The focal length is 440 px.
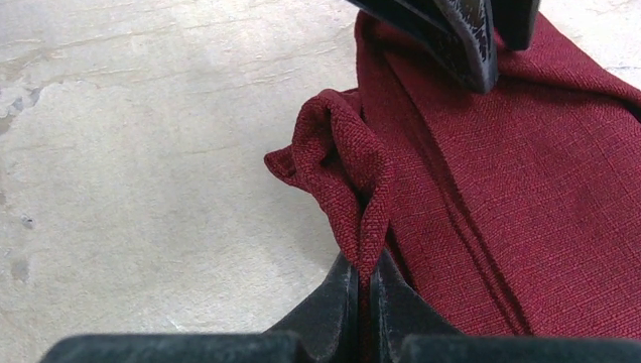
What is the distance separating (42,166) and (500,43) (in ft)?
0.629

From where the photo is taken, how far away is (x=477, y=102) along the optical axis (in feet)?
0.547

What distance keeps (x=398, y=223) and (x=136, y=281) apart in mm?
96

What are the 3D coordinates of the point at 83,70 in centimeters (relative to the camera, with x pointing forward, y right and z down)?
(22.1, -11.0, -5.2)

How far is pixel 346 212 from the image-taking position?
123mm

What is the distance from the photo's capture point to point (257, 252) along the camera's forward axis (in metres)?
0.162

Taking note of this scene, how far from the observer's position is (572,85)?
15.6 cm

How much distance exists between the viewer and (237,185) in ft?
0.584

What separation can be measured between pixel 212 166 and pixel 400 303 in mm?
114

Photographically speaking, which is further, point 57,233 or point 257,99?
point 257,99

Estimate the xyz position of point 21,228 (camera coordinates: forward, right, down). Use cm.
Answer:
(18.0, -11.4, 1.8)

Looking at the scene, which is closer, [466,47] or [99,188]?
[466,47]

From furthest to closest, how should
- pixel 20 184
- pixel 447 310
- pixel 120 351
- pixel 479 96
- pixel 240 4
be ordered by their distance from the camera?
pixel 240 4, pixel 20 184, pixel 479 96, pixel 447 310, pixel 120 351

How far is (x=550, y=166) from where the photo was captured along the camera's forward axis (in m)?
0.151

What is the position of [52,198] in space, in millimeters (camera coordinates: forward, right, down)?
(185, -106, 7)

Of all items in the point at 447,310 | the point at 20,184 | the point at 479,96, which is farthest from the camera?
the point at 20,184

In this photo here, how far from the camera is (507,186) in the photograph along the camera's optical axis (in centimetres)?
14.9

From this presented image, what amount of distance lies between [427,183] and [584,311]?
6.6 cm

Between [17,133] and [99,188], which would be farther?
[17,133]

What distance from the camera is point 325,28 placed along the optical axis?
21.8 cm

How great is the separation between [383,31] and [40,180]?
0.152 m

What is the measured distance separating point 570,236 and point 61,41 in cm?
24.6

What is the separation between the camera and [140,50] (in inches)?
8.82
